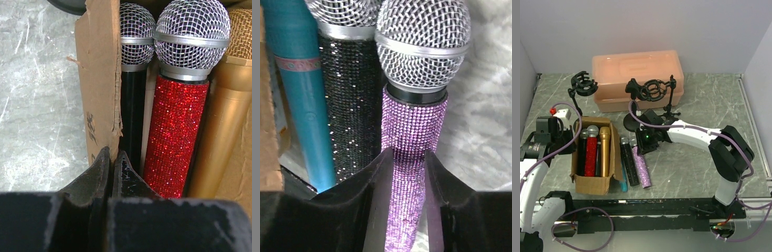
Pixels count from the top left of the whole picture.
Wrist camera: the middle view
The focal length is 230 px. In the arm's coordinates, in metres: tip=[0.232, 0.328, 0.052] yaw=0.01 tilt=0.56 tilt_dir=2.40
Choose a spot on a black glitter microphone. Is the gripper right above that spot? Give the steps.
Black glitter microphone: at (350, 121)
Where the gripper would land: (408, 153)
Gap right in the picture ≈ -0.045 m
Gap up in the picture ≈ 0.014 m
Picture right, in the arm's axes = (cos(yaw), sin(yaw)) = (cos(0.01), sin(0.01)) = (1.000, 0.010)
Picture up, in the arm's axes = (-sin(yaw), cos(yaw)) = (-0.010, 1.000)
Move = gap right × picture right + gap up × picture up = -0.045 × (1.000, 0.010) + 0.014 × (-0.010, 1.000) = (-0.045, 0.014) m
New position = tip + move = (0.232, 0.328) + (-0.045, 0.014) = (0.187, 0.342) m
Distance to move = √((-0.045)² + 0.014²) = 0.047 m
Lined up (within 0.02 m)? 0.047 ≥ 0.02, so no
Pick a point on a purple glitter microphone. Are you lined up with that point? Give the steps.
Purple glitter microphone: at (414, 121)
Where the gripper would land: (408, 153)
Gap right in the picture ≈ 0.005 m
Gap up in the picture ≈ 0.026 m
Picture right, in the arm's axes = (cos(yaw), sin(yaw)) = (cos(0.01), sin(0.01)) = (1.000, 0.010)
Picture up, in the arm's axes = (-sin(yaw), cos(yaw)) = (-0.010, 1.000)
Move = gap right × picture right + gap up × picture up = 0.005 × (1.000, 0.010) + 0.026 × (-0.010, 1.000) = (0.005, 0.026) m
New position = tip + move = (0.232, 0.328) + (0.005, 0.026) = (0.237, 0.354) m
Distance to move = √(0.005² + 0.026²) = 0.026 m
Lined up (within 0.02 m)? 0.026 ≥ 0.02, so no
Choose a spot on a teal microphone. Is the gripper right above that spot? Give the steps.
Teal microphone: at (304, 104)
Where the gripper would land: (408, 153)
Gap right in the picture ≈ -0.089 m
Gap up in the picture ≈ 0.019 m
Picture right, in the arm's axes = (cos(yaw), sin(yaw)) = (cos(0.01), sin(0.01)) = (1.000, 0.010)
Picture up, in the arm's axes = (-sin(yaw), cos(yaw)) = (-0.010, 1.000)
Move = gap right × picture right + gap up × picture up = -0.089 × (1.000, 0.010) + 0.019 × (-0.010, 1.000) = (-0.089, 0.018) m
New position = tip + move = (0.232, 0.328) + (-0.089, 0.018) = (0.143, 0.346) m
Distance to move = √((-0.089)² + 0.018²) = 0.091 m
Lined up (within 0.02 m)? 0.091 ≥ 0.02, so no
